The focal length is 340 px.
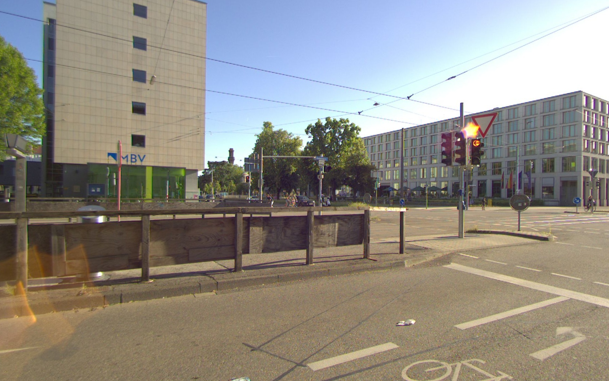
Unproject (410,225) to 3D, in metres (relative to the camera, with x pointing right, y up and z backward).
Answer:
(4.91, -1.56, -15.59)

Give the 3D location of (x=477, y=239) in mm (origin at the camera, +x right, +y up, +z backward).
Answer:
(5428, -1470, -10538)

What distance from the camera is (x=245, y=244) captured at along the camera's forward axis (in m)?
5.87

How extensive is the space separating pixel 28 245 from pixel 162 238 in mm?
1615

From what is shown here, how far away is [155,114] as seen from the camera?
36809 millimetres

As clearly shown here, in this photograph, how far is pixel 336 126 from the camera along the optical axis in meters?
65.7

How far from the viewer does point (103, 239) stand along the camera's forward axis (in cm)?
483

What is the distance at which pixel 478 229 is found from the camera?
44.1 feet

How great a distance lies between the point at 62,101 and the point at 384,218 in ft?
106

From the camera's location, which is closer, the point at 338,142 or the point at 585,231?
the point at 585,231

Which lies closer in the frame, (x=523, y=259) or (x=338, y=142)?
(x=523, y=259)

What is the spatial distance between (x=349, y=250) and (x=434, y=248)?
2395mm

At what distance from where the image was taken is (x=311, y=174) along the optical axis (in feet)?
234

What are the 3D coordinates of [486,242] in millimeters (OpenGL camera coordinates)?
(5405, -1472, -9990)

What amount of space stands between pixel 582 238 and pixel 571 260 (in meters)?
4.75

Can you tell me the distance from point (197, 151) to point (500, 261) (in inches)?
1420

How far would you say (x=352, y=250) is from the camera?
7990 millimetres

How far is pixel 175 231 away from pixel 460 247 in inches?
289

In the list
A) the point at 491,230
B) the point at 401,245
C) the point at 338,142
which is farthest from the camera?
the point at 338,142

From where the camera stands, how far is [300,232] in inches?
254

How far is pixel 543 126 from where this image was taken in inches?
2952

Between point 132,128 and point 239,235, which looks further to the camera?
point 132,128

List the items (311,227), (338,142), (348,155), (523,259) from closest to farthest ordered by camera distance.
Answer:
(311,227) < (523,259) < (348,155) < (338,142)
